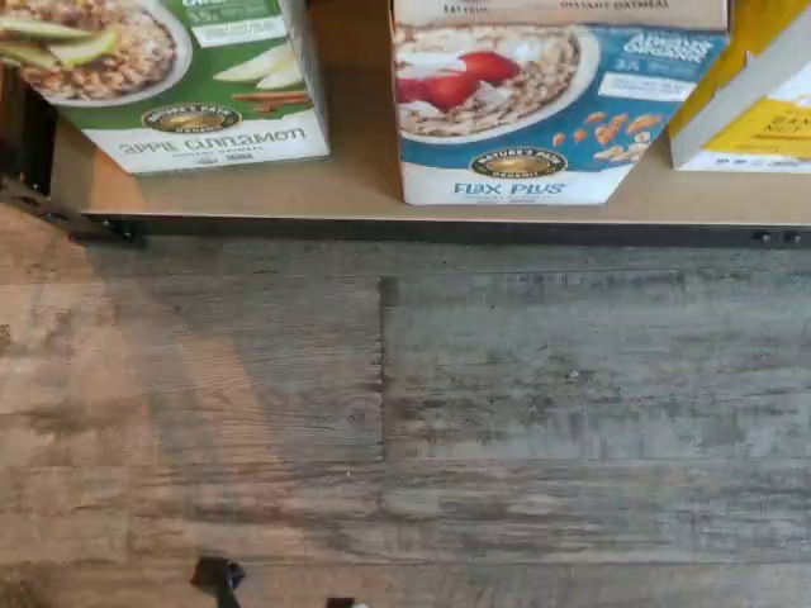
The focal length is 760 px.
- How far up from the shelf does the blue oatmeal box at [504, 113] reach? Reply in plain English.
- It stands 7.8 in high.
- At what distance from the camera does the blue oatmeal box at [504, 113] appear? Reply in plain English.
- Roughly 13.5 in.
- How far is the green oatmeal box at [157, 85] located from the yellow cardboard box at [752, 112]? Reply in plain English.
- About 11.2 in.
